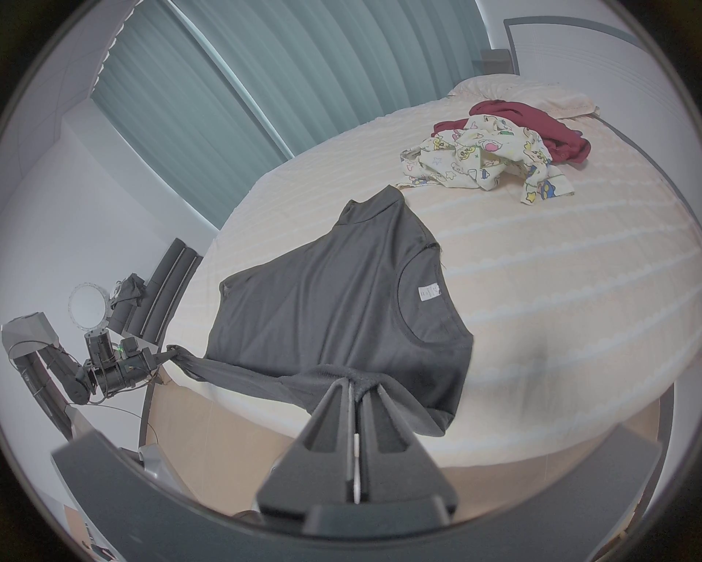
How long would a straight line from the spot at pixel (325, 183) to the spot at pixel (263, 161) be?
(A) 136 cm
(B) 250 cm
(C) 462 cm
(D) 852 cm
A
between the spot at pixel (329, 307) and the spot at pixel (263, 161) which is further from camera
(A) the spot at pixel (329, 307)
(B) the spot at pixel (263, 161)
B
how far away is the spot at pixel (397, 371) from the camera in this shot
(A) 23 cm
(B) 16 cm
(C) 8 cm
(D) 11 cm
A
What is the Euclidean distance between the spot at pixel (397, 371) and the spot at pixel (291, 419)?
(A) 12 cm
(B) 19 cm
B
